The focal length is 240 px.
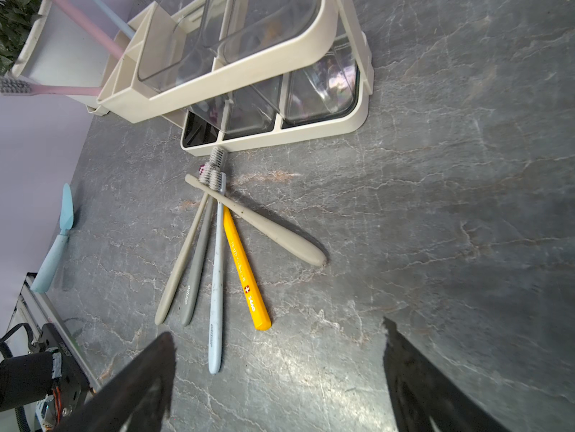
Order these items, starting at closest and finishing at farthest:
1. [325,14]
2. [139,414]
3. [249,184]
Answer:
[139,414] < [325,14] < [249,184]

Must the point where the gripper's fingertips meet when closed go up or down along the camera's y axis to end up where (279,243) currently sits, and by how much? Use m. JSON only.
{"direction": "up", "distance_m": 0.027}

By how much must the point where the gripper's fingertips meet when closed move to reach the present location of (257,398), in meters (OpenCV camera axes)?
(-0.022, 0.093, 0.107)

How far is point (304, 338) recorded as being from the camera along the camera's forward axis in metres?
0.194

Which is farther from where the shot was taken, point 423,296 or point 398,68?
point 398,68

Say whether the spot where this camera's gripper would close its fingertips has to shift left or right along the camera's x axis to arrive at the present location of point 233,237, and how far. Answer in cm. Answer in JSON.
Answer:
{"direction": "left", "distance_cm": 5.1}

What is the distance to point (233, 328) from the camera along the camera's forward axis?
22.9 cm

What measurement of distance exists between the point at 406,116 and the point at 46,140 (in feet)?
2.321

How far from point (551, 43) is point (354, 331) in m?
0.212

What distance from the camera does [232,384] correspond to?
218 millimetres

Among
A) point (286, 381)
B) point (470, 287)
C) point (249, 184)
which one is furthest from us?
point (249, 184)

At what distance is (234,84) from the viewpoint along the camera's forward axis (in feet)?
0.536

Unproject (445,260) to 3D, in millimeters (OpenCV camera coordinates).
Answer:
(100, 26, 160)

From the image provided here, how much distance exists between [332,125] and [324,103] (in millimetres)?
19

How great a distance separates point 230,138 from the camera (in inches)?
10.26

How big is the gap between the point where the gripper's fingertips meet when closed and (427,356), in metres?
0.111

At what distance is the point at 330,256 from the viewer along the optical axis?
19.7 cm

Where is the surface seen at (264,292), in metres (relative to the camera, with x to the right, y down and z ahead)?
(-0.021, 0.064, 0.220)

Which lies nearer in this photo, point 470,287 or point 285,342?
point 470,287

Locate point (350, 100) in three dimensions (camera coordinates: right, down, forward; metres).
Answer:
(0.049, -0.085, 0.192)

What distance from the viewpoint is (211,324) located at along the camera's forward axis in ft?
0.755

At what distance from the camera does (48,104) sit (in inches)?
19.76

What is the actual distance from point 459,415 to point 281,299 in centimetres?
15.4

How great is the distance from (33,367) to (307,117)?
50.2 cm

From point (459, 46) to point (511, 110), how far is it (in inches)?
2.36

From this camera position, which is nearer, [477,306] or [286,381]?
[477,306]

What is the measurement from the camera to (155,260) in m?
0.311
